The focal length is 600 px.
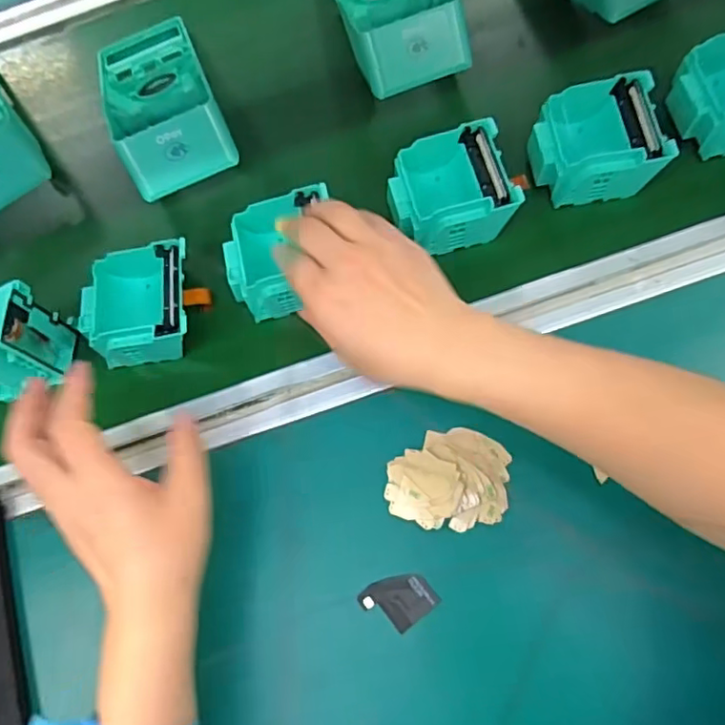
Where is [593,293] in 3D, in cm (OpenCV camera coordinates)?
(15.2, -4.6, 39.4)

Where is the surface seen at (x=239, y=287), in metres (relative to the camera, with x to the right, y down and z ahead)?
(-0.082, -0.050, 0.402)

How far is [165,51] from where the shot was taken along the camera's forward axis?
19.64 inches

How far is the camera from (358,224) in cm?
33.8

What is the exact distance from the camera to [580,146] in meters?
0.43

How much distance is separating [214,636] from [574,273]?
0.33 meters

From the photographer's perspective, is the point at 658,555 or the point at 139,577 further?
the point at 658,555

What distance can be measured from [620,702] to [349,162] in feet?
1.30

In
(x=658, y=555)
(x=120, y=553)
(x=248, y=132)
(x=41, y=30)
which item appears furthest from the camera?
(x=41, y=30)

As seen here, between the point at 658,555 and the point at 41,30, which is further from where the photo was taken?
the point at 41,30

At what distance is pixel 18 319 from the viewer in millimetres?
374

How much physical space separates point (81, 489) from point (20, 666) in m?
0.15

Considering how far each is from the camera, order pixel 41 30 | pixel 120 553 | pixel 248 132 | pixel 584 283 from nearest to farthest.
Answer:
pixel 120 553 → pixel 584 283 → pixel 248 132 → pixel 41 30

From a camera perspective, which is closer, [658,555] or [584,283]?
[658,555]

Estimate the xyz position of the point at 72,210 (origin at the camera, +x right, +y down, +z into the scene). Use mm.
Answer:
(-233, -122, 479)

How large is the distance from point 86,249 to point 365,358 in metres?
0.28

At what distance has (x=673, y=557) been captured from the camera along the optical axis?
32.2cm

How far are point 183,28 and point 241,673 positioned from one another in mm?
503

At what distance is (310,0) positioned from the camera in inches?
20.41

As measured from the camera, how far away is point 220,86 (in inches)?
19.36

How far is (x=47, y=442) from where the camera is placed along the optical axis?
0.956 feet

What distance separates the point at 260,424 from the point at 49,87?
0.38 m

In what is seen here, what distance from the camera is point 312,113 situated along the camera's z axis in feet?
1.58
